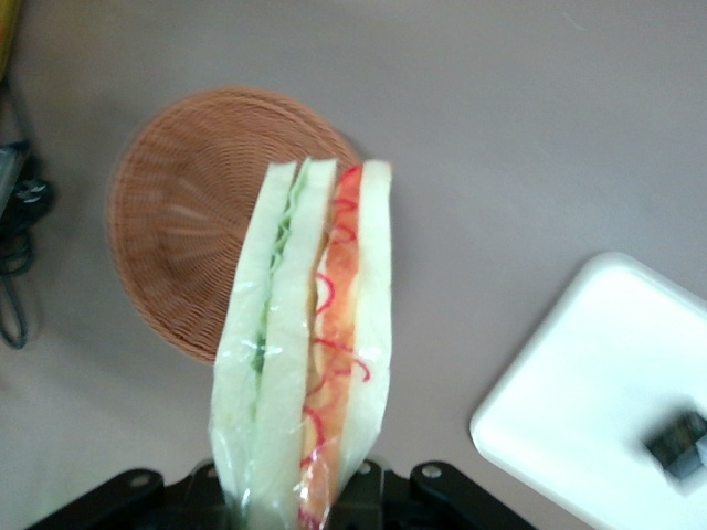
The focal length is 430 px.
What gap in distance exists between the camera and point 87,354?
1.840ft

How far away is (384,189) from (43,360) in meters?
0.623

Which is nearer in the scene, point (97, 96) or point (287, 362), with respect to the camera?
point (287, 362)

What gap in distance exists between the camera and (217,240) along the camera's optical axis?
1.614 feet

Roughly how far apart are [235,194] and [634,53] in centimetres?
42.4

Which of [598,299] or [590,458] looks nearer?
[598,299]

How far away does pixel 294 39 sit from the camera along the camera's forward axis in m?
0.448

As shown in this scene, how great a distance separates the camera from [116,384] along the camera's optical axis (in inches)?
22.16

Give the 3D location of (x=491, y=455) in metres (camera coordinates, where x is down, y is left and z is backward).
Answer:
(0.217, -0.158, -0.501)

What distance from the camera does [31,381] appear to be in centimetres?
58.2

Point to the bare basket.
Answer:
(182, 244)

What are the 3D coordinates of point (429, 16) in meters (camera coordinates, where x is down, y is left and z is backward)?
(-0.254, -0.072, -0.425)

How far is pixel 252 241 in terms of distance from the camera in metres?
0.138

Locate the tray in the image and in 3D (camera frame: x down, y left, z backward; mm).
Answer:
(574, 410), at (156, -244, -475)

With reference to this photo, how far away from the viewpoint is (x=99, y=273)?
53.6 centimetres

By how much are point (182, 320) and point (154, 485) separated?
0.418 meters

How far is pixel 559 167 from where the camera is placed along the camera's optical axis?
1.421ft

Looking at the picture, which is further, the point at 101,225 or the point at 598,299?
the point at 101,225

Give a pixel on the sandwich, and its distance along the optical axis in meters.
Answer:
(310, 322), 0.118 meters

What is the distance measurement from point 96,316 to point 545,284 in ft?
1.791
